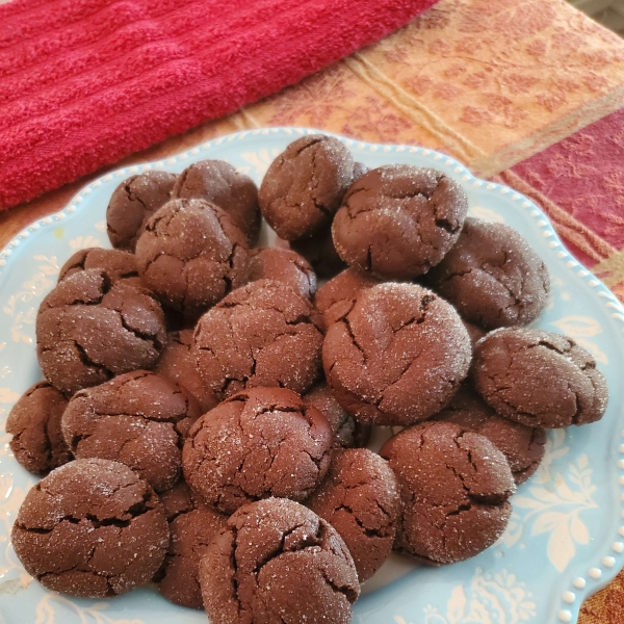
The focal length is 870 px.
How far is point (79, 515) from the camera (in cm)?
31.1
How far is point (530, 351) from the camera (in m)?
0.342
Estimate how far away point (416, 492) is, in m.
0.324
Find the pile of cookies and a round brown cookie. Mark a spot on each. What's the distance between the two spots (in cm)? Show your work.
Pile of cookies: at (285, 389), depth ≈ 33.9 cm
Round brown cookie: at (91, 530), depth ≈ 31.0 cm
Gap across the image ≈ 8.4 cm
Depth gap = 33.9 - 31.0 = 2.9 cm
Straight-line distance = √(gap across the image² + depth gap²) = √(8.4² + 2.9²) = 8.9 cm
